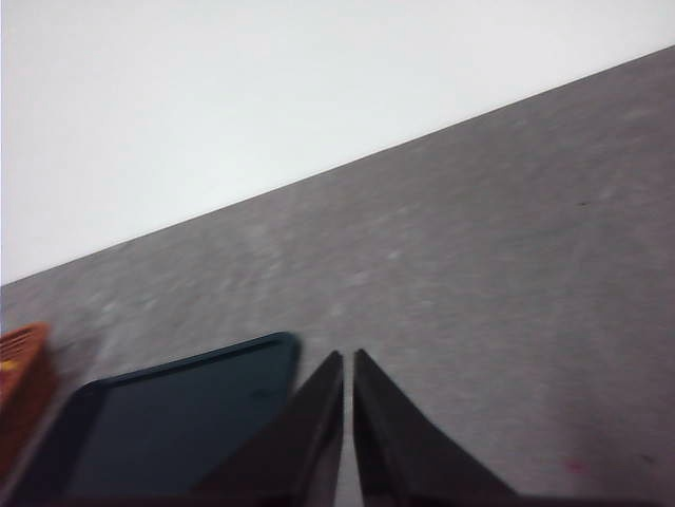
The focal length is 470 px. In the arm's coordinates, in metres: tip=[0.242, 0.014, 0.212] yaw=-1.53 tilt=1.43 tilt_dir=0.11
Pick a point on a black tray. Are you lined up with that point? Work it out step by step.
Black tray: pixel (170, 424)
Where the gripper would land, going straight down: below the picture
Error right in the picture ≈ -0.246 m
Error up in the picture ≈ 0.194 m
Picture right, in the arm's axes = (cos(yaw), sin(yaw)) = (cos(-1.53), sin(-1.53)) = (0.041, -0.999)
Picture up, in the arm's axes = (-sin(yaw), cos(yaw)) = (0.999, 0.041)
Move = error right · picture right + error up · picture up = -0.246 · (0.041, -0.999) + 0.194 · (0.999, 0.041) = (0.184, 0.254) m
Goal = tip + move = (0.242, 0.014) + (0.184, 0.254) = (0.426, 0.268) m
Length of the move = √(0.184² + 0.254²) = 0.314 m
Lined up (within 0.02 m)? 0.314 ≥ 0.02, so no
